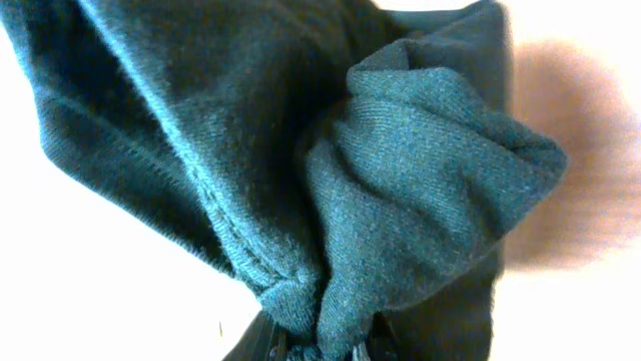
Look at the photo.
Query: Give the depth of the spot at pixel (554,210) relative to the camera. (in cm) No need to be exact.
Result: Approximately 20 centimeters.
Query: Find the distance between the spot at pixel (625,62) and the camera. (in cm) No need to be exact.
Result: Approximately 17 centimeters.
Query: how far is it the spot at pixel (596,299) to the spot at pixel (554,210)
(in cm) No need to be exact.
Result: Approximately 5 centimeters.
Query: What depth does the camera see the spot at pixel (596,299) at (cm)? No need to be exact.
Result: Approximately 18 centimeters.
Query: Depth check: which is nearer the camera, the spot at pixel (629,242) or the spot at pixel (409,145)?
Result: The spot at pixel (409,145).
